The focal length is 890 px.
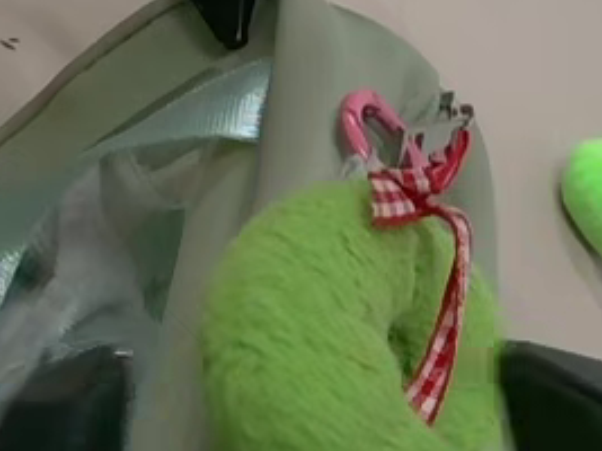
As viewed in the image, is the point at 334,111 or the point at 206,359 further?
the point at 334,111

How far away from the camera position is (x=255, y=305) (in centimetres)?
10.5

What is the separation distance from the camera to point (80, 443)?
0.263ft

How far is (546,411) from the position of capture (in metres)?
0.097

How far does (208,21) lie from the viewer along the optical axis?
201 millimetres

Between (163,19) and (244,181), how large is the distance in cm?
7.2

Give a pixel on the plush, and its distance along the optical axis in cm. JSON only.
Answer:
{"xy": [337, 413], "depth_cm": 10.0}

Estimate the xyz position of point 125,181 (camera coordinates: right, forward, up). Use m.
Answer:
(-0.038, 0.192, 0.009)

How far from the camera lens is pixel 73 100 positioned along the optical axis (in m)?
0.233

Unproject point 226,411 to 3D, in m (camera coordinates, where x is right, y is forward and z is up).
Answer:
(-0.008, 0.099, -0.021)

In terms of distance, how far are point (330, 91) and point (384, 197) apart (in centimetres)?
4.1

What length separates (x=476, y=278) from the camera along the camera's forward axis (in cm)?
14.2

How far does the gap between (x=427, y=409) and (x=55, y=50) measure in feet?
0.820

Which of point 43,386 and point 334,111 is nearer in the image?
point 43,386

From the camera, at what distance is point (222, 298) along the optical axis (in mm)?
107

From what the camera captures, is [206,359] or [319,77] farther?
[319,77]

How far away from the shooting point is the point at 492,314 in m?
0.142

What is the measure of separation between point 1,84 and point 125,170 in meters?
0.135
